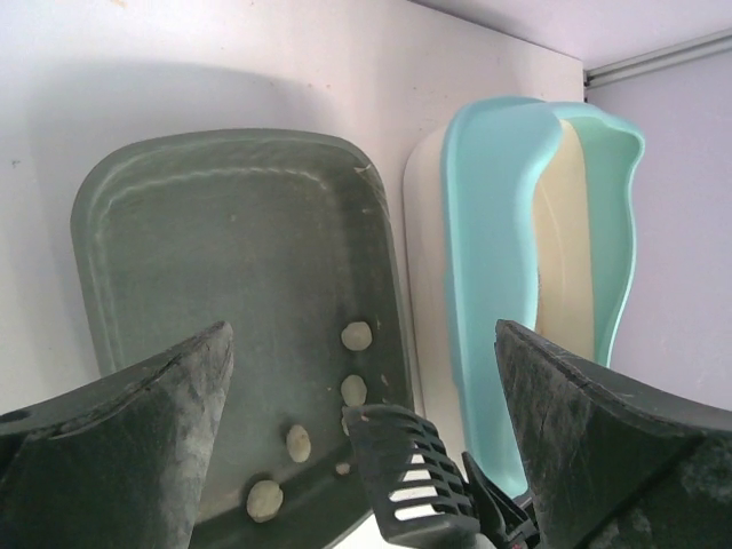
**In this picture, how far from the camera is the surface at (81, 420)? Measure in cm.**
7.1 centimeters

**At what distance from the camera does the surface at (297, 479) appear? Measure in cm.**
43.4 centimeters

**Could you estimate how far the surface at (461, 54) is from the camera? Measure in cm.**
58.2 centimeters

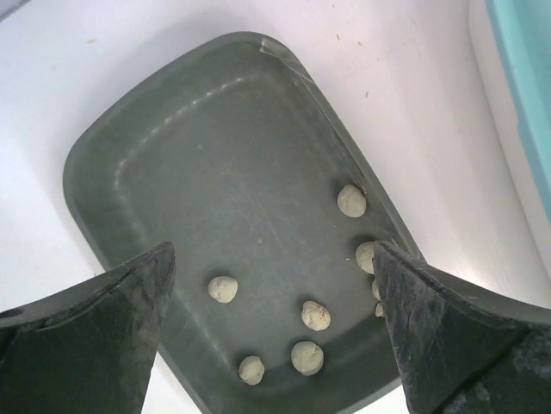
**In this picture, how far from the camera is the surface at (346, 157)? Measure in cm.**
34.2 centimeters

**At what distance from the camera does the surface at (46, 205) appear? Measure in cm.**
38.4 centimeters

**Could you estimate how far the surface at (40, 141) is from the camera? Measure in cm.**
37.7 centimeters

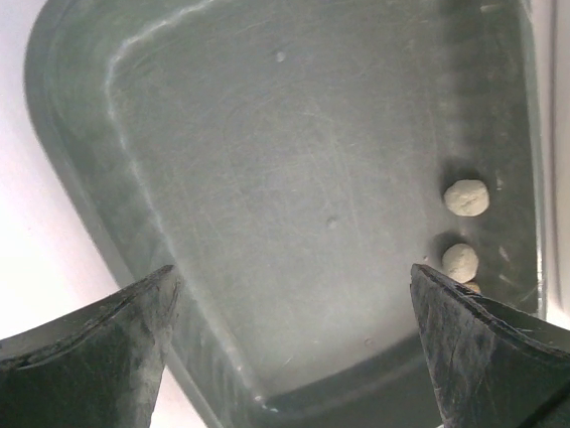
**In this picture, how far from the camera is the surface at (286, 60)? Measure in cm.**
24.4 centimeters

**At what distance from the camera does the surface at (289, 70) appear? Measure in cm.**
24.6 centimeters

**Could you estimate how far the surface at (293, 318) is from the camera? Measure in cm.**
30.4 centimeters

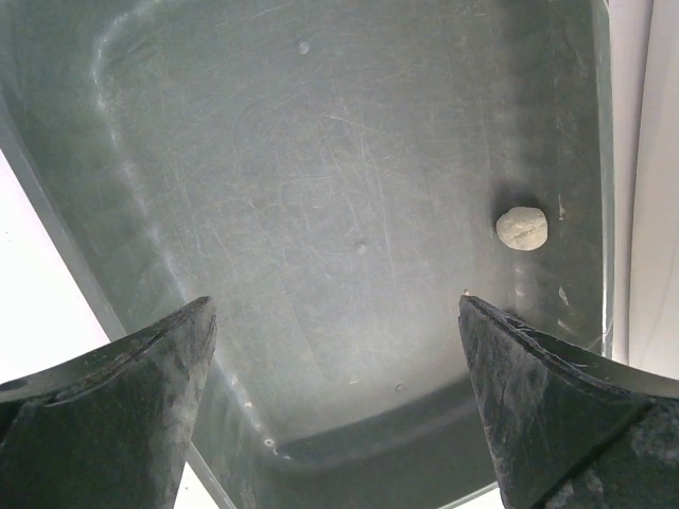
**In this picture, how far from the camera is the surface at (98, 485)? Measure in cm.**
7.7 centimeters

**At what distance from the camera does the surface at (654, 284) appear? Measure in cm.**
29.1 centimeters

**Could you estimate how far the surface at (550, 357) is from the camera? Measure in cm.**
8.9 centimeters

